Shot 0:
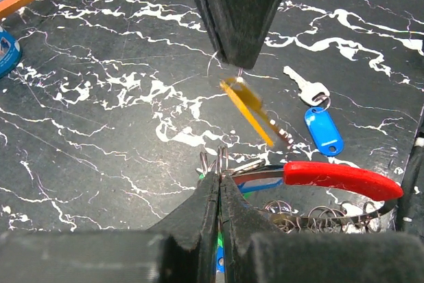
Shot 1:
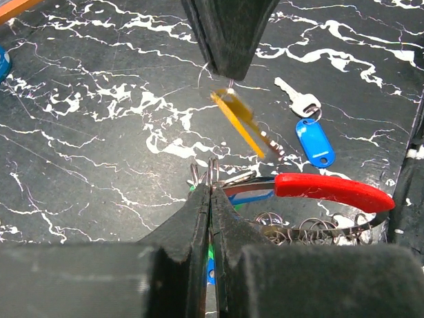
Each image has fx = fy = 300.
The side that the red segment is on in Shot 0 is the right.
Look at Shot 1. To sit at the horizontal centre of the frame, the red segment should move left.
